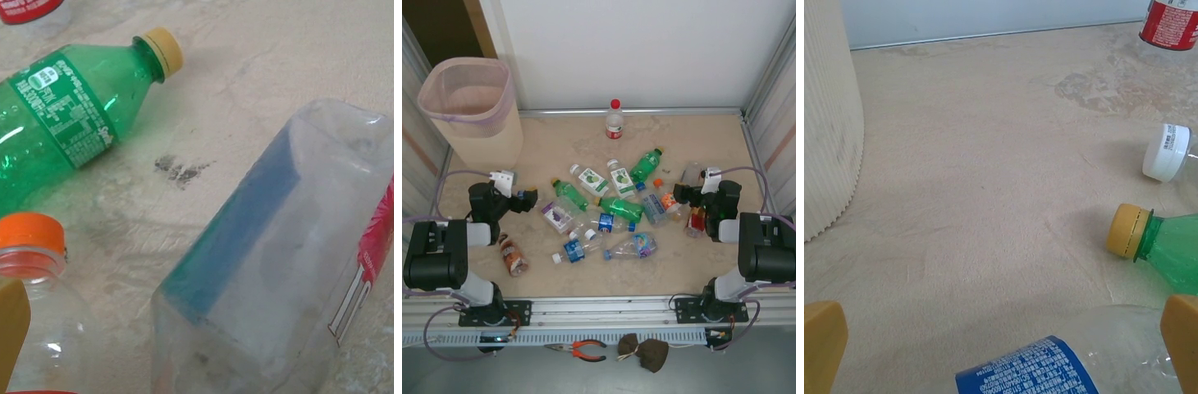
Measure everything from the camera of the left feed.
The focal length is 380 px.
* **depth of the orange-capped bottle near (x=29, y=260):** 15.1 centimetres
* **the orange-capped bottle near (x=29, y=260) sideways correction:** Left by 7.5 centimetres
